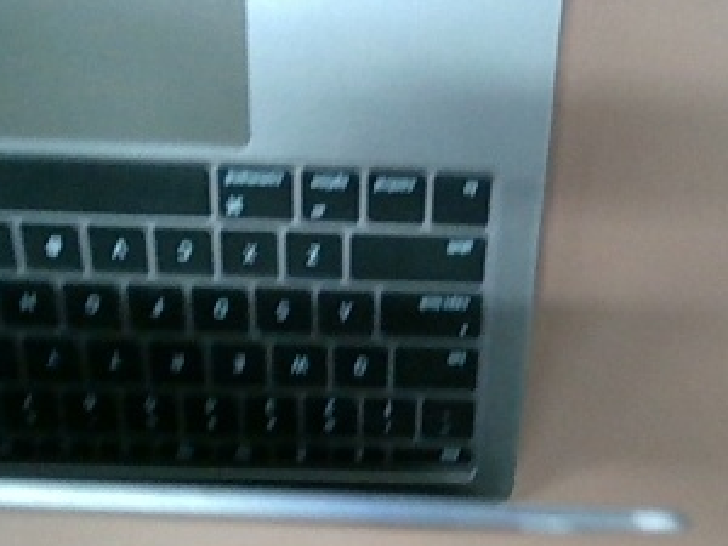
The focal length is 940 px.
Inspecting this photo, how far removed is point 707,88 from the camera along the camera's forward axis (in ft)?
0.884

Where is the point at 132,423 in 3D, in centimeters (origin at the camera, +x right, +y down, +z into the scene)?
(-7.3, 4.9, 30.9)

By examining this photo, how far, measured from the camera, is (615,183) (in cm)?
28.1

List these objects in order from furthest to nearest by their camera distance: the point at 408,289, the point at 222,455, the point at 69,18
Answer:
the point at 222,455 > the point at 408,289 > the point at 69,18

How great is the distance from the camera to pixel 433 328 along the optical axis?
29.3cm

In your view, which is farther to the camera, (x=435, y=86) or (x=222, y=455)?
(x=222, y=455)

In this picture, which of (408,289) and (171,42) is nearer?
(171,42)

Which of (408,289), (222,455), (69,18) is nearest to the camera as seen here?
(69,18)

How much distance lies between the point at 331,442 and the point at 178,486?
0.172ft

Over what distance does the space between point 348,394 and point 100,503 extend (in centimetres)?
8.7

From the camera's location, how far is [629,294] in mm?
294

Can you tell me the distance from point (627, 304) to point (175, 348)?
143mm

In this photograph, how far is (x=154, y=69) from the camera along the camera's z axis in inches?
10.50

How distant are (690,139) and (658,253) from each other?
0.122ft

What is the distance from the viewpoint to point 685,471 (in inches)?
12.52

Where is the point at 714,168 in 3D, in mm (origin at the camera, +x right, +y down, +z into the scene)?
(107, -32, 278)

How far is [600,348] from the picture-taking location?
0.989ft

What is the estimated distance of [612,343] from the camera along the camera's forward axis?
301mm

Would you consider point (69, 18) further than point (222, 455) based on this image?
No

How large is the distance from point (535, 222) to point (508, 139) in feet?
0.087

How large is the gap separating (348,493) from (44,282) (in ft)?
0.383

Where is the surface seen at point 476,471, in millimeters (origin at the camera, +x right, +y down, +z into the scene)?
(38, 67, 312)

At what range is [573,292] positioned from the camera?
0.295m
